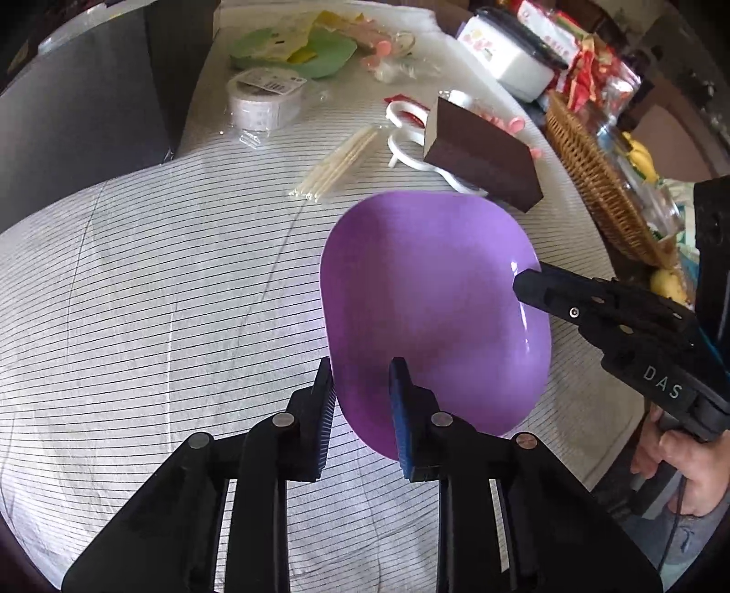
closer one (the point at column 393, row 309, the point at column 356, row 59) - The point at column 393, row 309
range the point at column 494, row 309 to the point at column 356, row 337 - 89 mm
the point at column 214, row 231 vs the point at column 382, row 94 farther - The point at column 382, row 94
